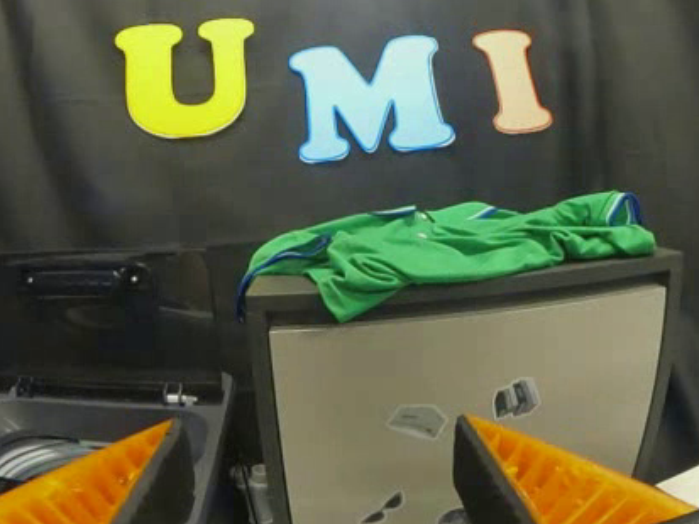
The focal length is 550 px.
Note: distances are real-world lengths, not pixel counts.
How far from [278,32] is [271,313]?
3.297 feet

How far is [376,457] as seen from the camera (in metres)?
0.478

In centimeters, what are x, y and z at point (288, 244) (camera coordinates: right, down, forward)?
(-5.9, -1.9, 53.6)

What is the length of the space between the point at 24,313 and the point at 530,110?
1.187 m

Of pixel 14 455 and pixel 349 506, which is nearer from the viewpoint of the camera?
pixel 349 506

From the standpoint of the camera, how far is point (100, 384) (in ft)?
2.296

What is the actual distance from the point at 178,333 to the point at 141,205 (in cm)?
56.4

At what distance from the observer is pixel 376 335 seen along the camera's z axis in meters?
0.443

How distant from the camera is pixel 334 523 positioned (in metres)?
0.499

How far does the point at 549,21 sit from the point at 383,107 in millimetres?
556

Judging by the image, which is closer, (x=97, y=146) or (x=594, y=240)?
(x=594, y=240)

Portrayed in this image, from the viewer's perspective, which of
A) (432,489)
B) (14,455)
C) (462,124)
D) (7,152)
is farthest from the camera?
(462,124)

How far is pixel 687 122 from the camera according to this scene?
103.7 centimetres

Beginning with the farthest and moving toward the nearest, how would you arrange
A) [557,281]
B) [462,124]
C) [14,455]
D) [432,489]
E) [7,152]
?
[462,124] > [7,152] > [14,455] > [432,489] > [557,281]

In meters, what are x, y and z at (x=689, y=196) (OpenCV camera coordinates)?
(0.758, -0.141, 1.060)

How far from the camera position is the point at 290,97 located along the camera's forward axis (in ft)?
3.961

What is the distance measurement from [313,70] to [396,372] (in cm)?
97.6

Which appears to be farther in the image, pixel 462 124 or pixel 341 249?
pixel 462 124

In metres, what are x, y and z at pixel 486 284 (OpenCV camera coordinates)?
(0.110, 0.023, 0.438)

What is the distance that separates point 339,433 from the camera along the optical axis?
1.534ft

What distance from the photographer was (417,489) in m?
0.493

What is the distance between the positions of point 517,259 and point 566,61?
1.090 m

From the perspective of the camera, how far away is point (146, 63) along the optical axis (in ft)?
3.710
